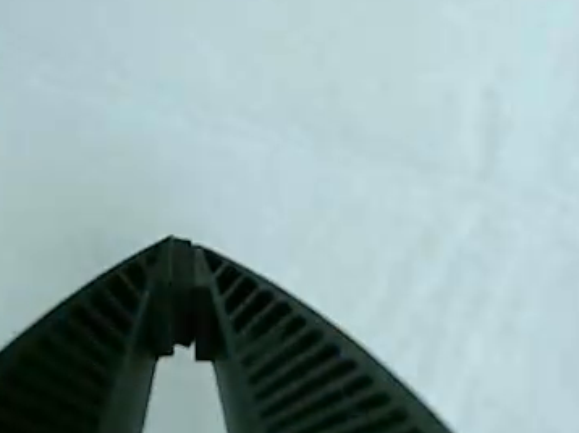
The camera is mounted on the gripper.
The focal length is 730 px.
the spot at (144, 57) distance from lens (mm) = 283
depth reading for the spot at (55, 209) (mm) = 246
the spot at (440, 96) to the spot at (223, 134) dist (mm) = 75
